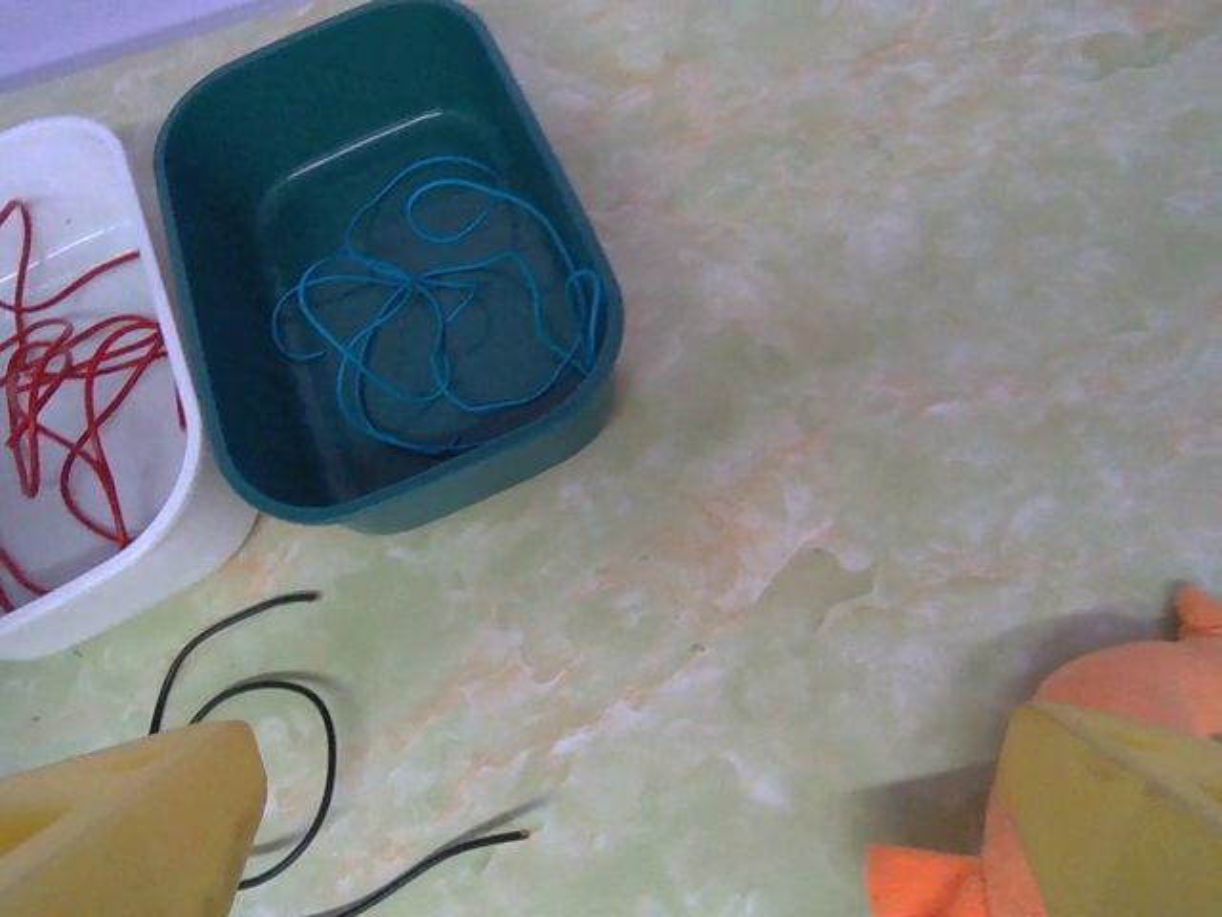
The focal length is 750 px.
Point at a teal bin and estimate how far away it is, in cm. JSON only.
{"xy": [273, 151], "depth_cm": 38.1}
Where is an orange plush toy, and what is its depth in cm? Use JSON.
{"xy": [1159, 682], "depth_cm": 23.4}
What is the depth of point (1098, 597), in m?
0.279
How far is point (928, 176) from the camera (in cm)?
35.2
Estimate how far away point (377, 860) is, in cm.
28.1
